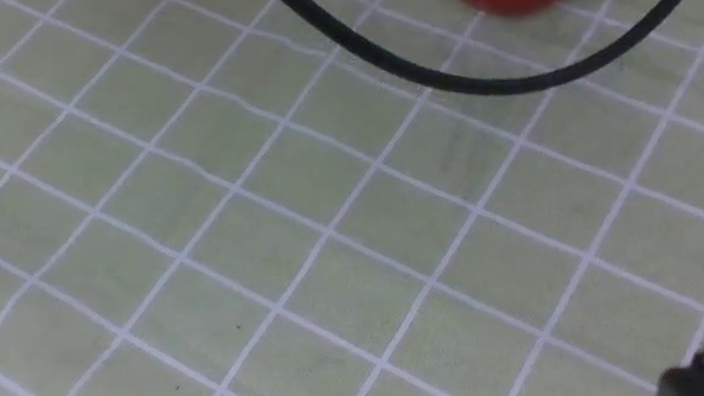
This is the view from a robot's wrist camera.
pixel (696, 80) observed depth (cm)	46
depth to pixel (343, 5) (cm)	51
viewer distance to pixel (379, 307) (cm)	42
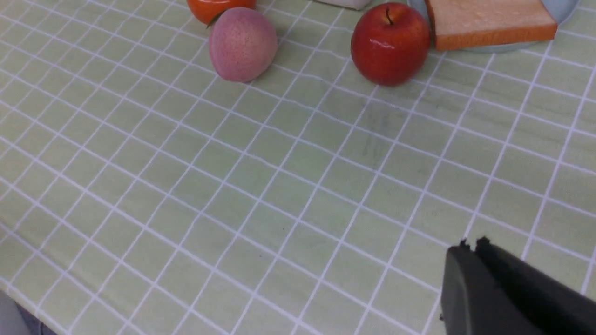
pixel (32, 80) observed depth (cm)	59
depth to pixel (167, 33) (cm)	57
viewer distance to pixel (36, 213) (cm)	48
